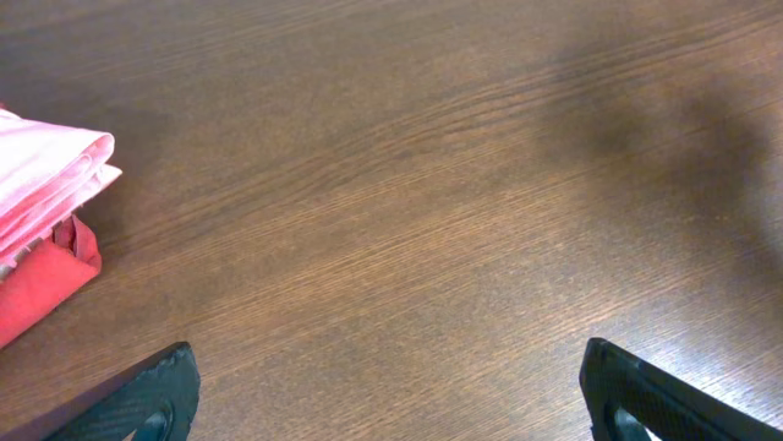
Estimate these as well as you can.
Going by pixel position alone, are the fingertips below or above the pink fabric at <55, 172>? In the picture, the fingertips are below the pink fabric at <55, 172>.
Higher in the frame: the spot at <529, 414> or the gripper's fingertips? The gripper's fingertips are higher in the frame.
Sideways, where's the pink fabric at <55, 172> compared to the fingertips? 210 millimeters left or so.
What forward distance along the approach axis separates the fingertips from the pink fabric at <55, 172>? Close to 163 millimeters.
